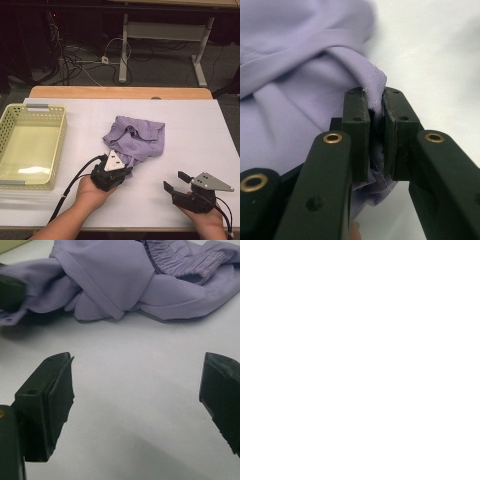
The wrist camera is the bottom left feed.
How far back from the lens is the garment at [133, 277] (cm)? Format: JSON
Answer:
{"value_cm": 19.6}
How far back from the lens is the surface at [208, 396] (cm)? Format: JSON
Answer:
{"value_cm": 9.6}
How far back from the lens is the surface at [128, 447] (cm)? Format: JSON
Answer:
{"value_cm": 12.9}
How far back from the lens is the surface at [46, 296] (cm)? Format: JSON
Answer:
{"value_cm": 20.2}
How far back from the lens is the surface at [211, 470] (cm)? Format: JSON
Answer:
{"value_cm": 11.7}
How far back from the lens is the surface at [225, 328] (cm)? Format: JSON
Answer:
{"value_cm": 19.5}
